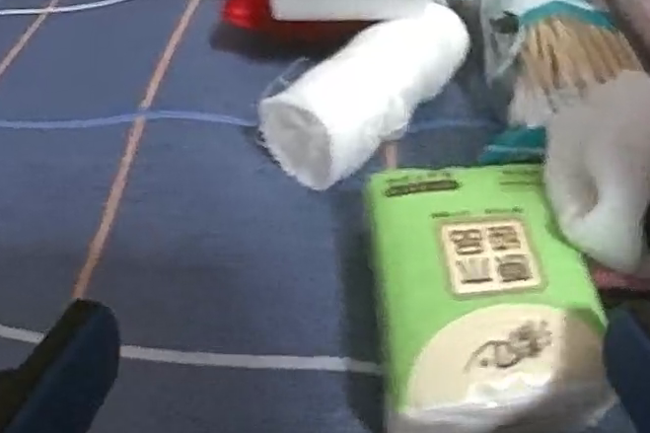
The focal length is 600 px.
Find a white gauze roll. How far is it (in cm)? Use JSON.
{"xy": [325, 127], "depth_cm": 16.4}
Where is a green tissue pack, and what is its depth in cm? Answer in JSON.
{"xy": [488, 306], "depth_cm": 11.8}
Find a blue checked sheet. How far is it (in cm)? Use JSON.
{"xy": [34, 132], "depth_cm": 20.6}
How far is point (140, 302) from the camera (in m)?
0.150
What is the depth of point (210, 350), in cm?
14.0
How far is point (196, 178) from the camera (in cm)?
18.6
